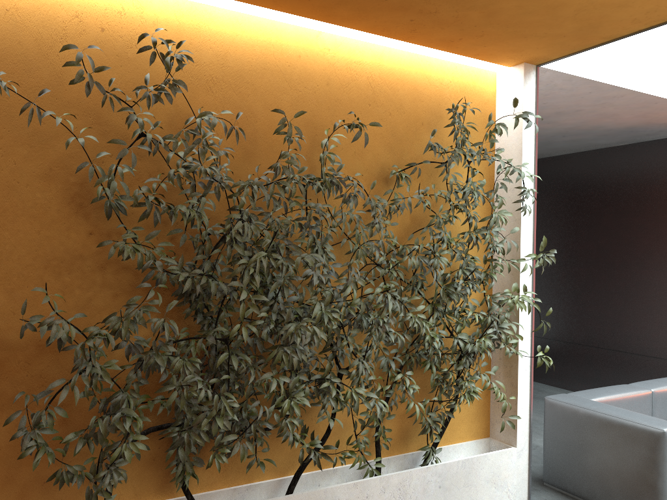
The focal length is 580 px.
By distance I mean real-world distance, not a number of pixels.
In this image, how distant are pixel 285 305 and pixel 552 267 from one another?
218 inches

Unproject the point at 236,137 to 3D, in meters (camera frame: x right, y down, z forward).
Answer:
(-0.48, -0.56, 2.87)

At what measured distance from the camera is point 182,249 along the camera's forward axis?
119 inches

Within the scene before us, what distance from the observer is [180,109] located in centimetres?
300

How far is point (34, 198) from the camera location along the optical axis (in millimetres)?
2675

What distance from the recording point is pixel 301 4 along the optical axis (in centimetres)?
304

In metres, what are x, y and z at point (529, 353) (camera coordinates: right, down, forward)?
(1.34, 0.71, 3.95)

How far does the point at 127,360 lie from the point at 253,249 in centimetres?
80

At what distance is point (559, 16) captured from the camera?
10.3 feet

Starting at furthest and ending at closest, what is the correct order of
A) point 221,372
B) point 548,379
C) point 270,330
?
1. point 548,379
2. point 221,372
3. point 270,330

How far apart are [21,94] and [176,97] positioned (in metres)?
0.71

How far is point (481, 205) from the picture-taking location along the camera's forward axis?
4.05m

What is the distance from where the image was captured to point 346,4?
304 centimetres

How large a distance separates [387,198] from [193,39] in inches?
57.6

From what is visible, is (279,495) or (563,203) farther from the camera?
(563,203)

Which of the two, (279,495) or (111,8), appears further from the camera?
(279,495)

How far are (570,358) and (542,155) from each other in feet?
8.60

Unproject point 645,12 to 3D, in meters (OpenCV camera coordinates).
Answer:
(1.65, -1.26, 3.06)

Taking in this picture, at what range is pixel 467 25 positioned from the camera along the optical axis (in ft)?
10.8

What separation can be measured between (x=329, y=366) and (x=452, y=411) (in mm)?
1191

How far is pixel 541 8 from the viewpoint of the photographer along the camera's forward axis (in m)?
3.03

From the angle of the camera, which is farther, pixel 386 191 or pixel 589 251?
pixel 589 251

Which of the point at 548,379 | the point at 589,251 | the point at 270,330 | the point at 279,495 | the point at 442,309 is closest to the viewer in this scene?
the point at 270,330
